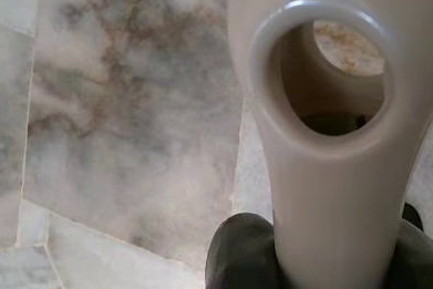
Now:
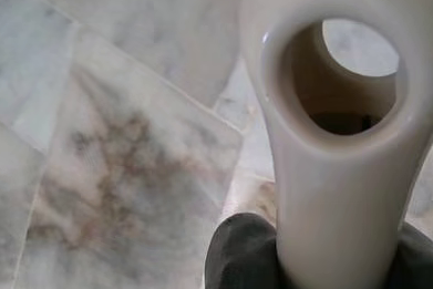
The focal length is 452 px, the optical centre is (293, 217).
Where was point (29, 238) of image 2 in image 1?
[31, 135]
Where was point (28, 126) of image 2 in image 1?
[5, 9]
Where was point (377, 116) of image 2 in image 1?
on the gripper
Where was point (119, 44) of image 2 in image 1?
out of view
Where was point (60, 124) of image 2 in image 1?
out of view
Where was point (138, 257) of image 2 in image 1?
[163, 127]
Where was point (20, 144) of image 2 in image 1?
[0, 31]
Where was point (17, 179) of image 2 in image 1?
[4, 72]
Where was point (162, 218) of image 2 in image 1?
[182, 79]
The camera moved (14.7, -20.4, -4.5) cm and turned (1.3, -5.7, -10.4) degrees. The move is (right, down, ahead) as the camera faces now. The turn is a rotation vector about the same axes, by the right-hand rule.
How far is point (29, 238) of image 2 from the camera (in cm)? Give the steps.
In image 1: (31, 135)
Lens distortion: small
Corrected for the turn = (31, 135) rotated by (-1.3, 5.7, 10.4) degrees = (106, 110)
Shift in y = 110 - 238 = -128 px
Pixels from centre = 110 - 217 = -107 px
Depth = (focal length * move down - pixels from centre * move ahead) / shift = (452 * (-20.4) - (-107) * (-4.5)) / (-128) = (-9220.8 - 481.5) / (-128) = -9702.3 / (-128) = 75.8 cm
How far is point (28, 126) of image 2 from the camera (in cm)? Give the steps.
In image 1: (5, 9)
Lens distortion: small
Corrected for the turn = (5, 9) rotated by (-1.3, 5.7, 10.4) degrees = (105, -10)
Shift in y = -10 - 126 = -136 px
Pixels from centre = -10 - 217 = -227 px
Depth = (focal length * move down - pixels from centre * move ahead) / shift = (452 * (-20.4) - (-227) * (-4.5)) / (-136) = (-9220.8 - 1021.5) / (-136) = -10242.3 / (-136) = 75.3 cm
